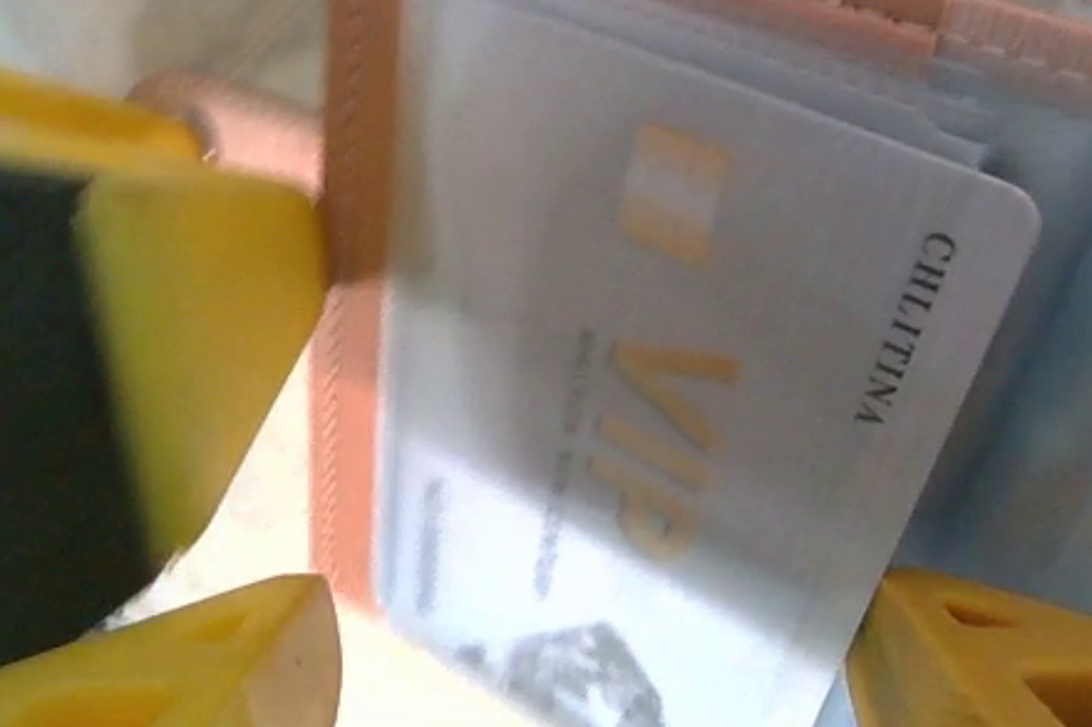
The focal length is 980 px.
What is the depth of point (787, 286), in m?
0.086
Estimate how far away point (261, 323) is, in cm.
9.7
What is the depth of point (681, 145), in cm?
8.8
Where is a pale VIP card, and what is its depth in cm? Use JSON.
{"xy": [693, 311], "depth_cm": 9.2}
